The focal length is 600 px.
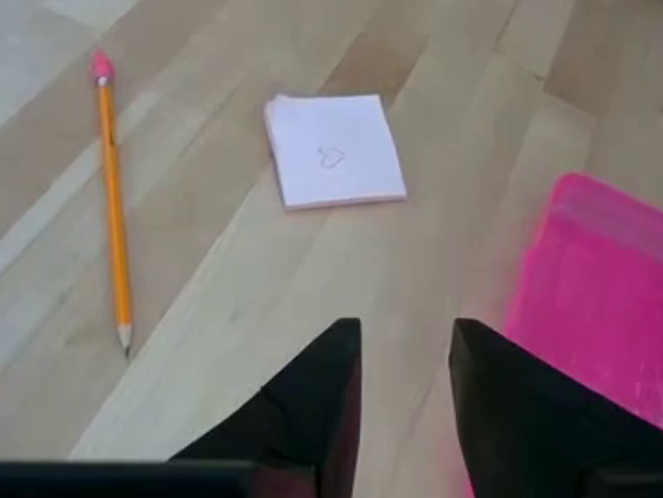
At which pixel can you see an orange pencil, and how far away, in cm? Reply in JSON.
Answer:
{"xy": [112, 204], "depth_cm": 32.8}

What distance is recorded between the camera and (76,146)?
1.139 ft

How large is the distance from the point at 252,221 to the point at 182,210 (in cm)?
3.9

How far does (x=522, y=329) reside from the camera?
33.8 centimetres

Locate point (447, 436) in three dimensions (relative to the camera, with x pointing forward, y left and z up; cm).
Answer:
(30.2, -5.9, -9.6)

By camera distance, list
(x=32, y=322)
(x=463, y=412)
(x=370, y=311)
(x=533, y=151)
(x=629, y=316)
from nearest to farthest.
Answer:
1. (x=463, y=412)
2. (x=32, y=322)
3. (x=370, y=311)
4. (x=629, y=316)
5. (x=533, y=151)

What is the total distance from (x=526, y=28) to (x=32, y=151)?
0.38 metres

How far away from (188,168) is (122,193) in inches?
1.60

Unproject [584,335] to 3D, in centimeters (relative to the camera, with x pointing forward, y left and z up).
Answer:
(34.4, -14.9, -5.1)

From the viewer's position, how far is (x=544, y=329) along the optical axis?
34.0 cm

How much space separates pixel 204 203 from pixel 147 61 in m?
0.12

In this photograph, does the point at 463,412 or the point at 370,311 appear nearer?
the point at 463,412

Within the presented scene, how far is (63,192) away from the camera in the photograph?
0.33 meters

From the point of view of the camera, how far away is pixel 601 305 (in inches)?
14.04

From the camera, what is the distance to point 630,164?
42.8 centimetres

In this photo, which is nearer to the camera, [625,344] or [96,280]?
[96,280]

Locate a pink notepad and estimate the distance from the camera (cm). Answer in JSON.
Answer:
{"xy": [335, 151], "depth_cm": 37.0}

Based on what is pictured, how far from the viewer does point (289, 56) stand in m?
0.42

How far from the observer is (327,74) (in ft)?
1.36
